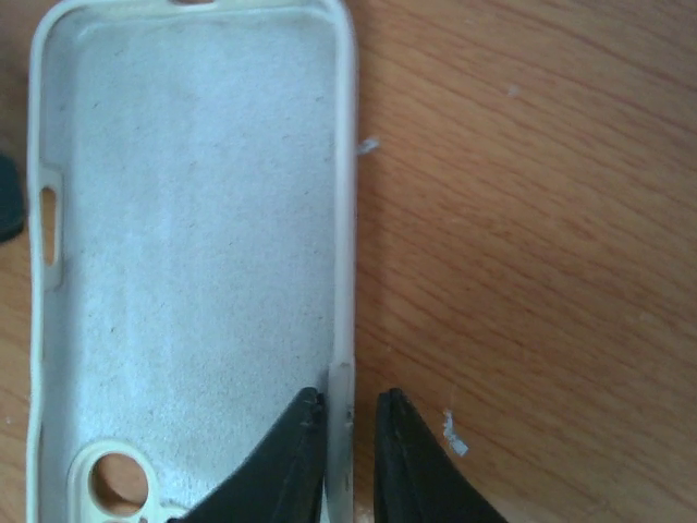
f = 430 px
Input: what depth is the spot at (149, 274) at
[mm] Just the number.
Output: 107
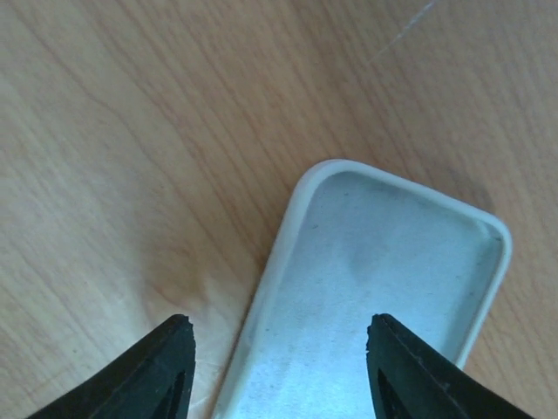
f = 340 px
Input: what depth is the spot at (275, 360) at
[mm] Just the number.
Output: 117
